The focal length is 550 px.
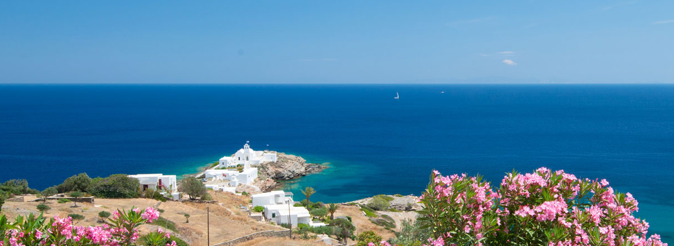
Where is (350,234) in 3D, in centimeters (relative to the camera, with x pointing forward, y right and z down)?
(3089, 83, 633)

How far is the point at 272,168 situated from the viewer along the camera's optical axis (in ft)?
190

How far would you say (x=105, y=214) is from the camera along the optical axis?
99.6ft

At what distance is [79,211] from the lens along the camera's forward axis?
102 feet

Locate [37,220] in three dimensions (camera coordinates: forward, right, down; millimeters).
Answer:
(3536, -1771, 591)

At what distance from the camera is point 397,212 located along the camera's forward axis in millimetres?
39224

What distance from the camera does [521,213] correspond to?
3422mm

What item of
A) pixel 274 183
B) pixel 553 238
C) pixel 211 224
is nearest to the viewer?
pixel 553 238

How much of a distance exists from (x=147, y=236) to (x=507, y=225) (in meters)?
2.44

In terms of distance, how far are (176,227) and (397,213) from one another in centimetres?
1594

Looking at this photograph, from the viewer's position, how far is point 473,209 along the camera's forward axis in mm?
3526

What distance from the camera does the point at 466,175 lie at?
3.52 meters

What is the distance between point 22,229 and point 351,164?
59.4m

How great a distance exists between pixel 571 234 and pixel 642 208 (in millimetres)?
40056

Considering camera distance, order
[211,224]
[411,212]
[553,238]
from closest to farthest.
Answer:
[553,238] < [211,224] < [411,212]

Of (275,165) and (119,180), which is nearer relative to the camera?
(119,180)

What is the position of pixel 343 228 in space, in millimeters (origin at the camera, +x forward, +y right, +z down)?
(30868, 420, 5963)

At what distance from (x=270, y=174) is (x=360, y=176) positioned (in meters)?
9.16

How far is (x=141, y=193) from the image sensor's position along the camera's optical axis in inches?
1682

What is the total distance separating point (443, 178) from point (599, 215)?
1.06m

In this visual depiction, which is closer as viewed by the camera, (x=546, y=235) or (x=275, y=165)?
(x=546, y=235)

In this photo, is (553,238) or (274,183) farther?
(274,183)

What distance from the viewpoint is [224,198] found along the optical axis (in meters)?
43.7
